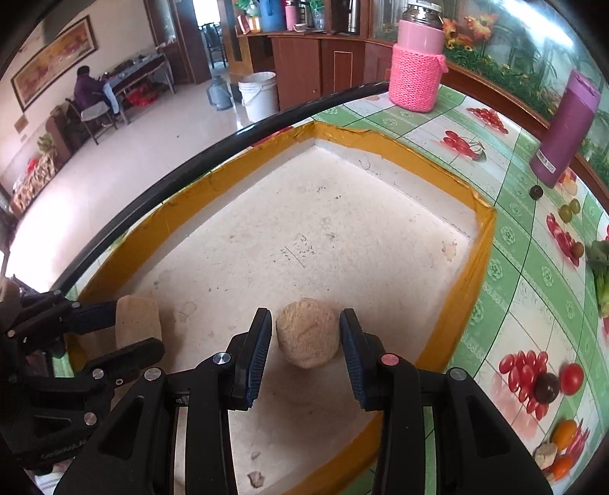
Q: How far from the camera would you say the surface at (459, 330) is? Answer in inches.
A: about 4 in
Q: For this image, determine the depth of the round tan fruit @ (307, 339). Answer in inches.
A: about 4 in
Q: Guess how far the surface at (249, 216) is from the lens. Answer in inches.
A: about 7 in
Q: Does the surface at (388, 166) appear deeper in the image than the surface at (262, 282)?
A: yes
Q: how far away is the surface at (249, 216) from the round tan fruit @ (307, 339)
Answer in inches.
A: about 5 in
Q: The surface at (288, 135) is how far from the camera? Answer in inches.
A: about 7 in
